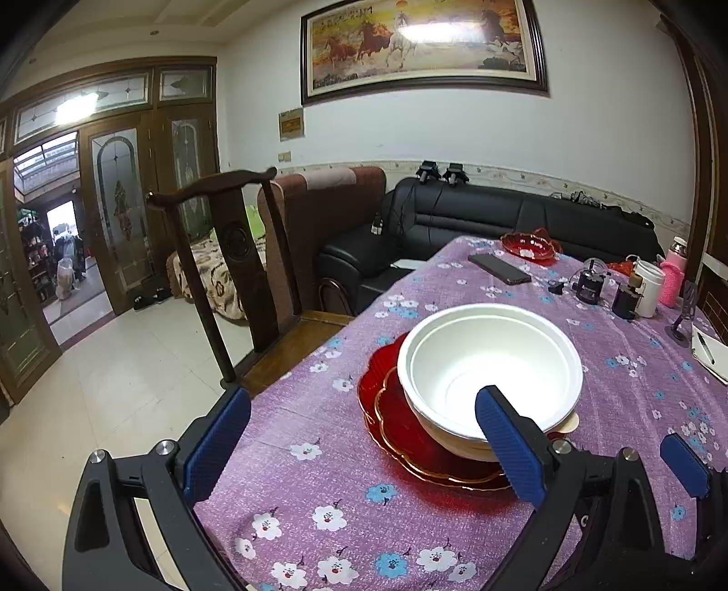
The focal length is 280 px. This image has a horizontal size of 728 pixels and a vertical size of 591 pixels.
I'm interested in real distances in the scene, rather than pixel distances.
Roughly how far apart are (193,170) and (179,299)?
1.457 metres

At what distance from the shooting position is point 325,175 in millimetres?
1387

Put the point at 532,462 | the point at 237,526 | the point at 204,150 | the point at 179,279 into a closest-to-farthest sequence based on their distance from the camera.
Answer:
the point at 532,462, the point at 237,526, the point at 179,279, the point at 204,150

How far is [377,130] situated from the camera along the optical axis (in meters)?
1.767

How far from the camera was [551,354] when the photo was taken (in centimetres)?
20.3

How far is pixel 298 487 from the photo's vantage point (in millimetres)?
186

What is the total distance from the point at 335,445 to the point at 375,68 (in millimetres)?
2264

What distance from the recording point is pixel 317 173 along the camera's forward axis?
1.350 m

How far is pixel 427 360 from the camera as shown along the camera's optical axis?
242mm

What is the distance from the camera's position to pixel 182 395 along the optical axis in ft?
4.037

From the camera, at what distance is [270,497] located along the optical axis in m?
0.175

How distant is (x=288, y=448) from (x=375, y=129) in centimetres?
211.7

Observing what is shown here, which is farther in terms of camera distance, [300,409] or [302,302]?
[302,302]

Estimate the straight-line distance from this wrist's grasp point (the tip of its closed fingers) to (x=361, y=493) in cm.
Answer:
12.5

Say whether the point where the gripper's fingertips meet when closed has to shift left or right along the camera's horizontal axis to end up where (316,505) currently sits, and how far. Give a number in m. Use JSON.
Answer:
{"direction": "left", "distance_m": 0.035}

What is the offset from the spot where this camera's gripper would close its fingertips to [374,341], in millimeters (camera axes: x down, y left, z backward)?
(10, -15, -232)

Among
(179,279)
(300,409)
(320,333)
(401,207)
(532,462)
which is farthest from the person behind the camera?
(179,279)

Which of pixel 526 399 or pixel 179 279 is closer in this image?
pixel 526 399

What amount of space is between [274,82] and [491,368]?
9.539ft

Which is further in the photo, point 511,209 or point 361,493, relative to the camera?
point 511,209

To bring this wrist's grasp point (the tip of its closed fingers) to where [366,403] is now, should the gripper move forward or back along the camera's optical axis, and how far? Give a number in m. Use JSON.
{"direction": "forward", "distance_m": 0.101}

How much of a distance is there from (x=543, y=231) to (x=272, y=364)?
1124mm

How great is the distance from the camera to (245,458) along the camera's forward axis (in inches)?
8.11

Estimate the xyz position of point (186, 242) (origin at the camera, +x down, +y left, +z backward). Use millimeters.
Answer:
(-140, 389, -516)

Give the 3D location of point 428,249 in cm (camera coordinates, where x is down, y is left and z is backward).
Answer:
(-33.8, -38.6, -160.1)

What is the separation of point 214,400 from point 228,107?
3.026 meters

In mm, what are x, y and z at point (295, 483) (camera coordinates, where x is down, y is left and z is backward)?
(144, 55, -189)
